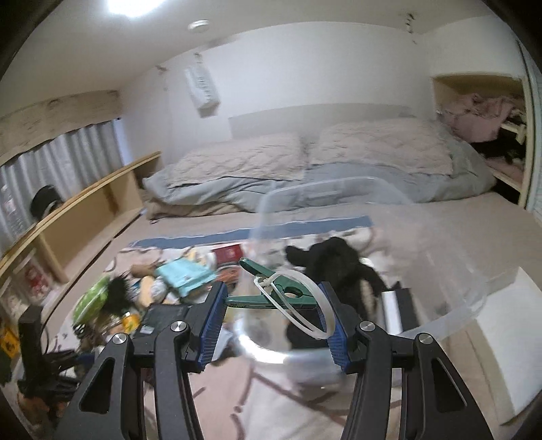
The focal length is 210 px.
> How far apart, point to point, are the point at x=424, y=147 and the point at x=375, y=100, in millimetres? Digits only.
514
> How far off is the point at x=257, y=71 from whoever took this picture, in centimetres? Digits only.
96.1
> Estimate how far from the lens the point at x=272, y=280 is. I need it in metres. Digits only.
0.115
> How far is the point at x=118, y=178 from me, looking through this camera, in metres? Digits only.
1.015
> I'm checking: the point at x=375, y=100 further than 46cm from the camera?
yes
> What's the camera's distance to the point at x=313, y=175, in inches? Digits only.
32.2
